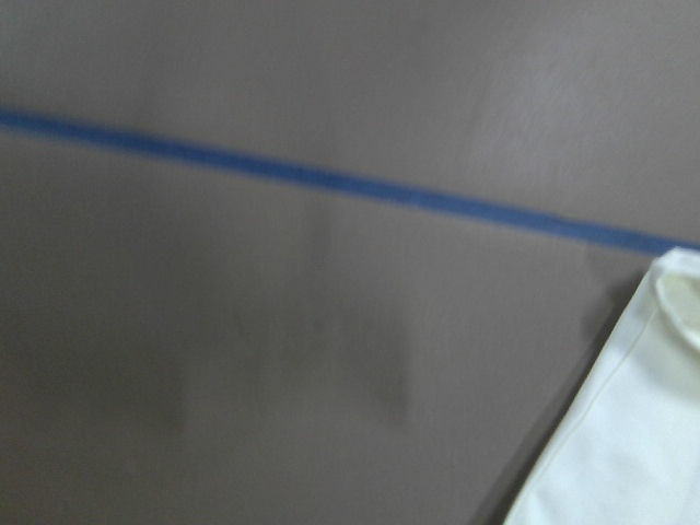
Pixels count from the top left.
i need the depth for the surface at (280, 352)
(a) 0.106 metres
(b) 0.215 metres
(b)
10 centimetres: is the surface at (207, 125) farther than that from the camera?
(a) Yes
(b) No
(a)
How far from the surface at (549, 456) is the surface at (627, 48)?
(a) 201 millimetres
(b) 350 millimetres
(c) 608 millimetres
(a)
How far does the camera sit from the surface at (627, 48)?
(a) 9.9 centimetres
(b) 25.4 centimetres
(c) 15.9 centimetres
(b)
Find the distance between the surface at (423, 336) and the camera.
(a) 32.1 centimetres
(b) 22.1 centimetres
(b)
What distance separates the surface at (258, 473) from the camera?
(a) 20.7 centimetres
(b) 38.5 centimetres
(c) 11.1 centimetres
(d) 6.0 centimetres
(a)
